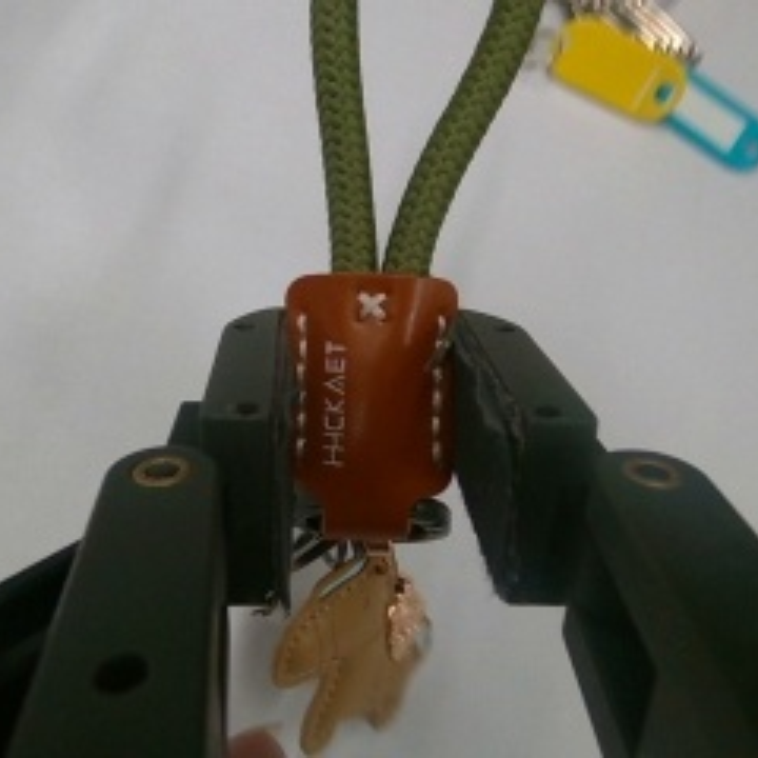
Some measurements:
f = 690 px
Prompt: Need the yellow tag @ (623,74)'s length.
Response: about 4.8 centimetres

